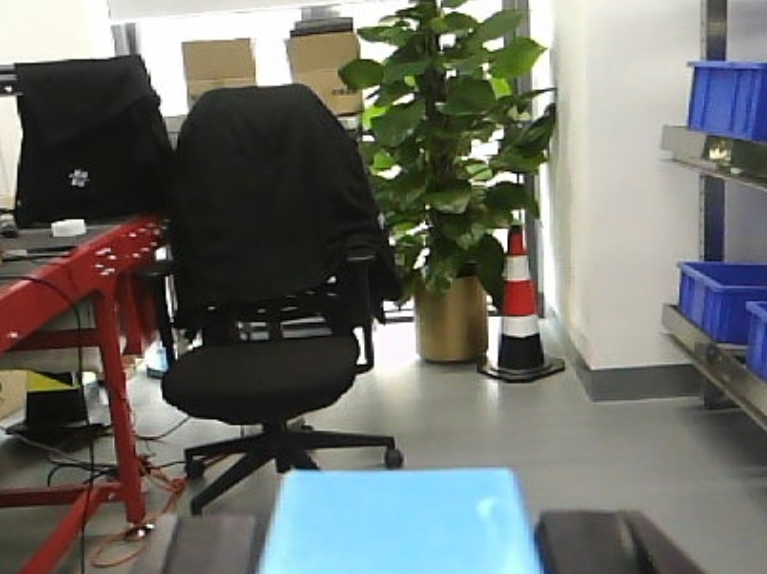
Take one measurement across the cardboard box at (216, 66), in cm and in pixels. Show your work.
Physical size ≈ 22.1 cm
Edge pixels: (186, 72), (252, 61)
Size in the image = √((252 - 186)² + (72 - 61)²) = 67 px
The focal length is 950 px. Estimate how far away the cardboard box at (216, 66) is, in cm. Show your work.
Distance from the camera = focal length · physical size / size in the image = 950 · 22.1 / 67 = 313.4 cm
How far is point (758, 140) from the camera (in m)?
2.069
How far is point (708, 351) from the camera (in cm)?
241.2
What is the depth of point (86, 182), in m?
2.524
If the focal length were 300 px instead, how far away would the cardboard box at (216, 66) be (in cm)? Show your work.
Distance from the camera = focal length · physical size / size in the image = 300 · 22.1 / 67 = 99.0 cm
